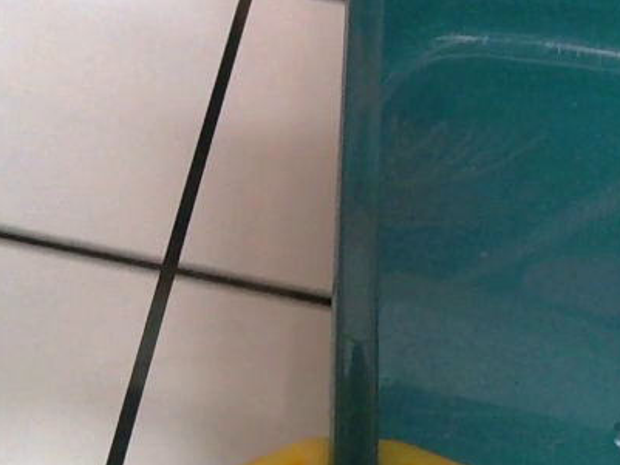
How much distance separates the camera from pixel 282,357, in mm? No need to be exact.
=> 156
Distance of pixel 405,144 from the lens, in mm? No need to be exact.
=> 177
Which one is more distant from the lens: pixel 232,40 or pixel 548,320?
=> pixel 232,40
